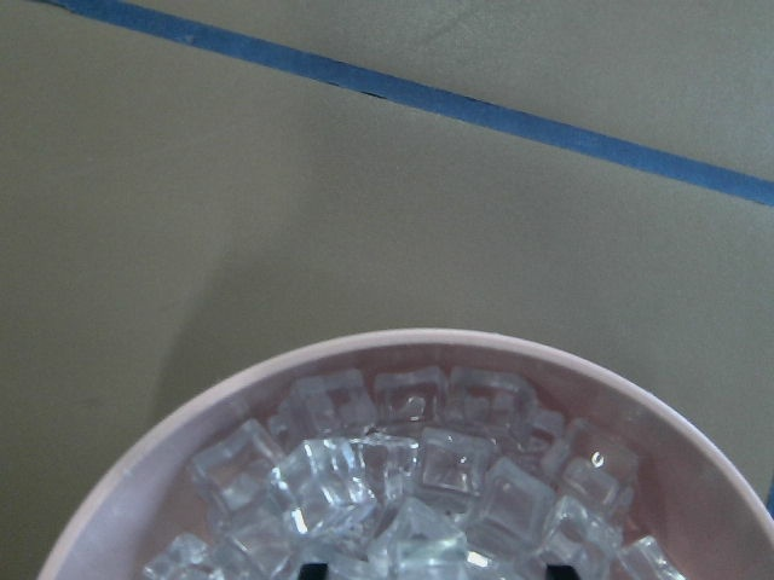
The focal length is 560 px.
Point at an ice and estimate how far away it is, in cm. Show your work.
Pixel: (230, 471)
Edges: (200, 493), (276, 444)
Span in pixels = √((276 − 200)² + (493 − 444)²) = 90 px
Real span ≈ 2.9 cm
Depth = focal length × real span ÷ span in pixels = 560 × 2.9 ÷ 90 = 18.0 cm
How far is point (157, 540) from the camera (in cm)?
18.0
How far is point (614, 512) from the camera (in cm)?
18.2
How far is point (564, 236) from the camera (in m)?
0.235
